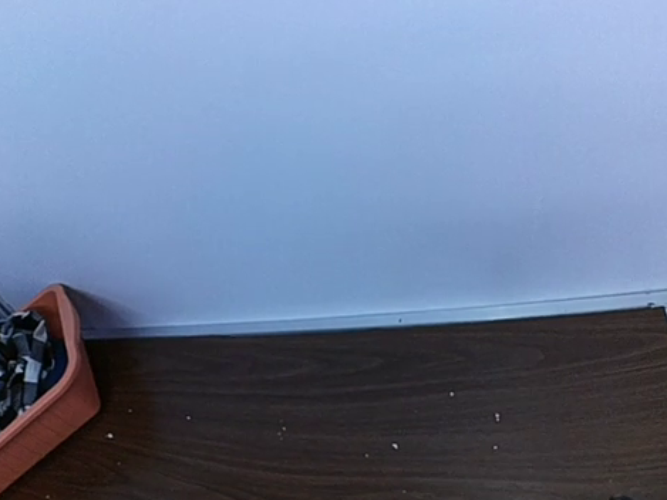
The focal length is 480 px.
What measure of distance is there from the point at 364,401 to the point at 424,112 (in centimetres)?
32.2

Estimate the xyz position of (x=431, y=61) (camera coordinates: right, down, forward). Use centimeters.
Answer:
(8.4, -16.8, 40.1)

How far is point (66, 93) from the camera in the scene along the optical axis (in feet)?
1.607

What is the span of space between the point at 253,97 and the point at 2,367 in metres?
0.577

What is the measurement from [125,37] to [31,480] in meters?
0.630

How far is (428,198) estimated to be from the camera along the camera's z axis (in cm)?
50.1

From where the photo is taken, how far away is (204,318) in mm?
723

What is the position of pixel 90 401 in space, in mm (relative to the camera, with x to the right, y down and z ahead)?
(-359, 212, 620)

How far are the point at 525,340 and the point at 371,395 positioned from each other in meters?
0.191

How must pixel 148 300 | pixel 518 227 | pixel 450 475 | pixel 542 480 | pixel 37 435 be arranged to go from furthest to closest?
pixel 148 300, pixel 37 435, pixel 518 227, pixel 450 475, pixel 542 480

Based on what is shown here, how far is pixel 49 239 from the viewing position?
675 millimetres

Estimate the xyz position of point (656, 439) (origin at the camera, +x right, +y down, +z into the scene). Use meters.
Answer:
(0.321, 0.189, 0.380)

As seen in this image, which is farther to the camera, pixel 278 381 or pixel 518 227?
pixel 278 381

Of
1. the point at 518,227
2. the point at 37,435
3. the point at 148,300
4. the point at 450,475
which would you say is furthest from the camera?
the point at 148,300

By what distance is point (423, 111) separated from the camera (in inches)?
17.19

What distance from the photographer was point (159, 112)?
49.2cm

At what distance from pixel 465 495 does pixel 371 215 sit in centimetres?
31.2

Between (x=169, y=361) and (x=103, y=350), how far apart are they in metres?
0.165

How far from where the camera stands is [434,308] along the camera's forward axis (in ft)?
2.000

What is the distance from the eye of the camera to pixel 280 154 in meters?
0.501

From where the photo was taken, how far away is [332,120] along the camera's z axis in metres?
0.462

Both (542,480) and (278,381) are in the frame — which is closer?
(542,480)

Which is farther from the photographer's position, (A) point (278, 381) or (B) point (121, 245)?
(B) point (121, 245)
